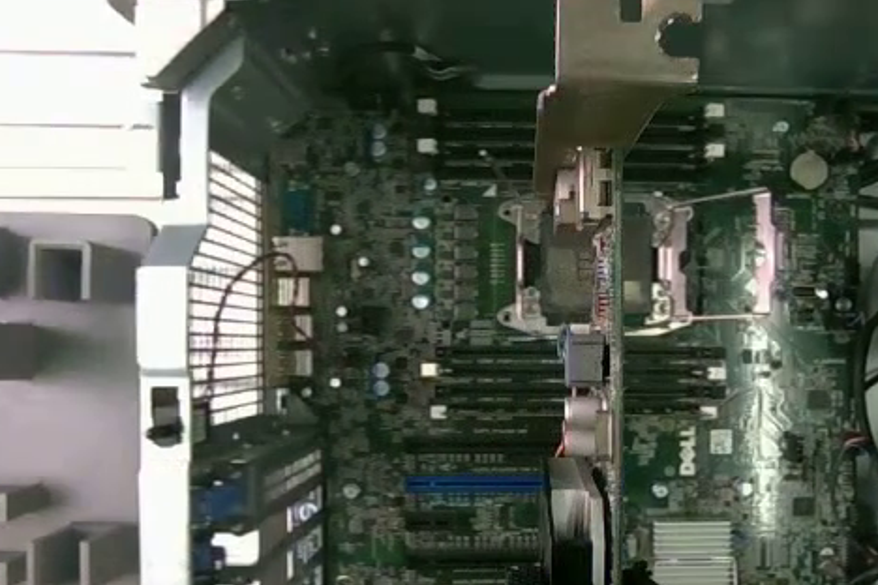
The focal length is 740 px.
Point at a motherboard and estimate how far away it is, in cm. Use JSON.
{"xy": [434, 314], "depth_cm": 39.1}
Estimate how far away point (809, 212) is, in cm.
39.6
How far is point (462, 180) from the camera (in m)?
0.390
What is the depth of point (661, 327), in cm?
39.1
